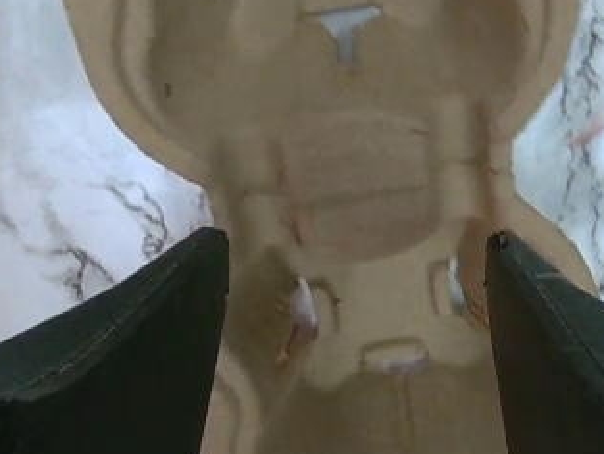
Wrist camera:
<question>Is the point at (393,177) at less than 0.092 m from the camera? Return a boolean.</question>
<answer>false</answer>
<question>Is the point at (43,372) at less than 0.18 m from the camera? Return a boolean.</question>
<answer>true</answer>
<question>Is the point at (574,183) at less than 0.3 m from the camera? Return a boolean.</question>
<answer>true</answer>
<question>Is the point at (276,441) at less than 0.3 m from the camera? Return a boolean.</question>
<answer>true</answer>
<question>Is the point at (272,410) at less than 0.5 m from the camera? Return a boolean.</question>
<answer>true</answer>
<question>Is the point at (562,131) at less than 0.41 m from the camera? Return a boolean.</question>
<answer>true</answer>
